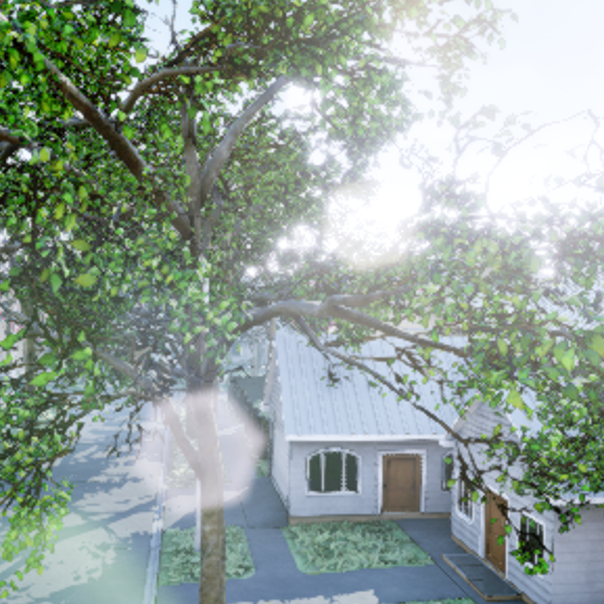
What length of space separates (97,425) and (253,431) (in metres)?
12.7

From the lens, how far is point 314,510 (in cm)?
2314

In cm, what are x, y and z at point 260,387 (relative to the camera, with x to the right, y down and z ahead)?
(-351, 723, 5527)

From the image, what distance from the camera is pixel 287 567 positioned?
63.4ft

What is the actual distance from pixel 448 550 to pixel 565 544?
5458 mm

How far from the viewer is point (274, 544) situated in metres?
21.2

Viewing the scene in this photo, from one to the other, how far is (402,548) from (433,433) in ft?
15.1

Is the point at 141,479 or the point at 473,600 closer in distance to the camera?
the point at 473,600

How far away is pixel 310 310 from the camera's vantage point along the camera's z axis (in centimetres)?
860

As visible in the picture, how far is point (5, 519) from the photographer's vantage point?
23440 mm

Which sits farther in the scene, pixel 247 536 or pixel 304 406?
pixel 304 406

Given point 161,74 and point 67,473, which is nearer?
point 161,74

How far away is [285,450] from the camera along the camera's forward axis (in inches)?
990

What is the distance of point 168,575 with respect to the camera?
18820 millimetres

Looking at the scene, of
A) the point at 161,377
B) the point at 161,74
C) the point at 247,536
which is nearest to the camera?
the point at 161,74

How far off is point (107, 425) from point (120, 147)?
3549 cm

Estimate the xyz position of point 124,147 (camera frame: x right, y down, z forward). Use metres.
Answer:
(-2.69, -2.31, 10.17)

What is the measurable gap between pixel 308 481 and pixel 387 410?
3779 mm

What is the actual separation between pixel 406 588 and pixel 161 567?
23.4 ft

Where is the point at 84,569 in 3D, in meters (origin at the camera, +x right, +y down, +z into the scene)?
(-6.32, 7.79, 19.10)

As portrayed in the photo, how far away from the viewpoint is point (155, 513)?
81.0ft

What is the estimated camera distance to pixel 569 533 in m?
15.9

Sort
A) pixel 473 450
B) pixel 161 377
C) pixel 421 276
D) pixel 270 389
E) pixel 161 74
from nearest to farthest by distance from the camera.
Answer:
pixel 421 276, pixel 161 74, pixel 161 377, pixel 473 450, pixel 270 389
